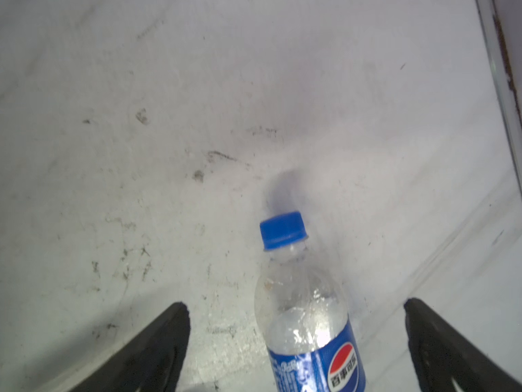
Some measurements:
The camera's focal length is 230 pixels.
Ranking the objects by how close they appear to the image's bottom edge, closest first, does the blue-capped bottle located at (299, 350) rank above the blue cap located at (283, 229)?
yes
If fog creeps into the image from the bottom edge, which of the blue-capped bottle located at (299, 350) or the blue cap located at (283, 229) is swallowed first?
the blue-capped bottle
